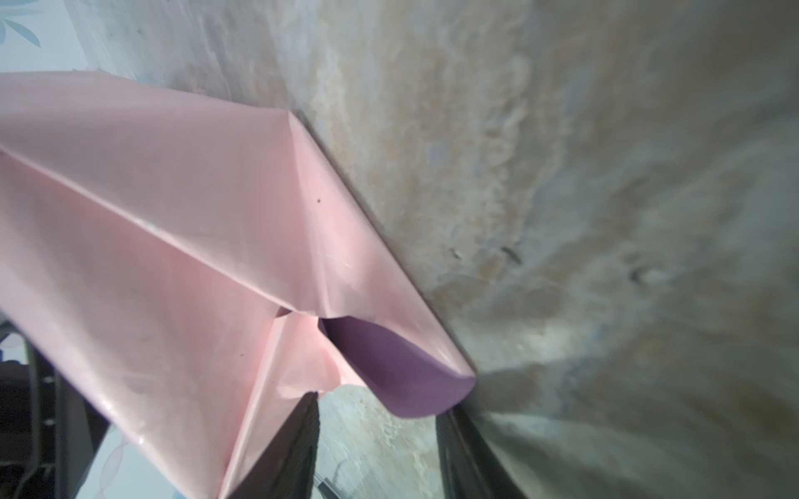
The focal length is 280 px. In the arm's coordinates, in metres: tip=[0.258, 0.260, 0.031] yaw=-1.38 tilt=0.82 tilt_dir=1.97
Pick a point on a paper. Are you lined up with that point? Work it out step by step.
Paper: at (187, 231)
Spot straight below the gripper: (411, 371)
Gap right in the picture ~ -0.041 m
Gap up in the picture ~ 0.059 m
Picture right, in the arm's axes = (cos(yaw), sin(yaw)) = (cos(-1.38), sin(-1.38)) = (0.190, -0.982)
Picture up, in the arm's axes = (-sin(yaw), cos(yaw)) = (0.982, 0.190)
Move = gap right * picture right + gap up * picture up = -0.041 * (0.190, -0.982) + 0.059 * (0.982, 0.190) = (0.050, 0.051) m
Target = tip + move = (0.258, 0.260) + (0.050, 0.051) = (0.308, 0.311) m
Length of the move = sqrt(0.050**2 + 0.051**2) = 0.071 m
Lined up (within 0.02 m)? 0.071 >= 0.02, so no
